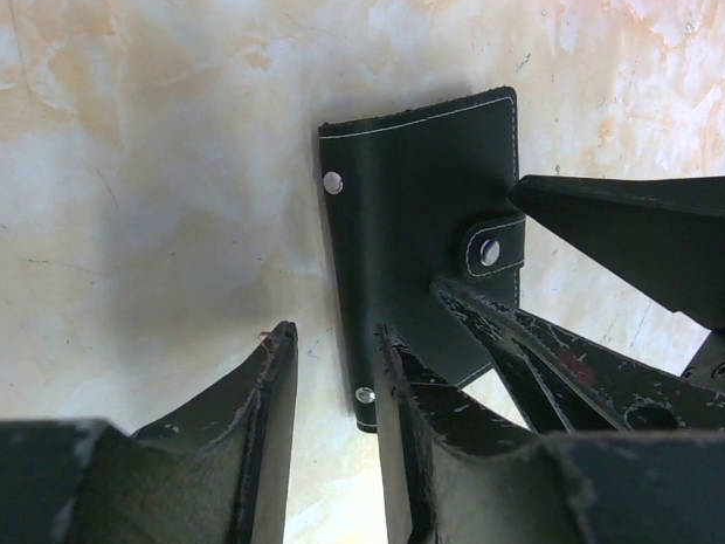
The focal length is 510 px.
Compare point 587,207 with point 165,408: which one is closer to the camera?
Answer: point 165,408
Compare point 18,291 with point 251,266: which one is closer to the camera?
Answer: point 18,291
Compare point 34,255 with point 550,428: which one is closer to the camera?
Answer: point 34,255
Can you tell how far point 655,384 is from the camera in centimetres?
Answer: 11.0
